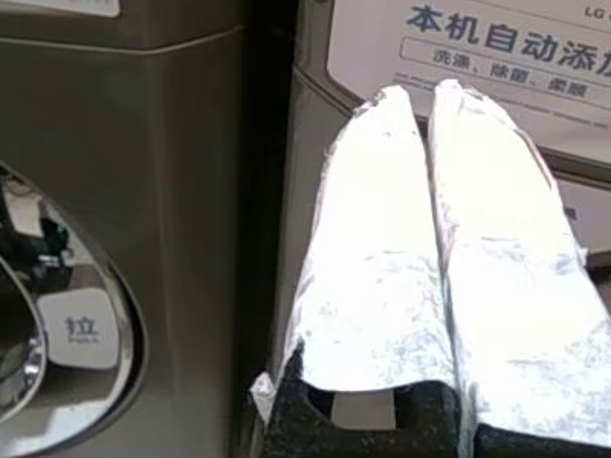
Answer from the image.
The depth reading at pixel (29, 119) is 55.0 centimeters.
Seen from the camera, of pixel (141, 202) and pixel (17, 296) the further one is pixel (17, 296).
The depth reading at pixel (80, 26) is 49.1 centimeters.
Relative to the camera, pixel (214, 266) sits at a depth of 68.5 centimeters.
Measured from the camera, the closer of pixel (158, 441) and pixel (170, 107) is pixel (170, 107).
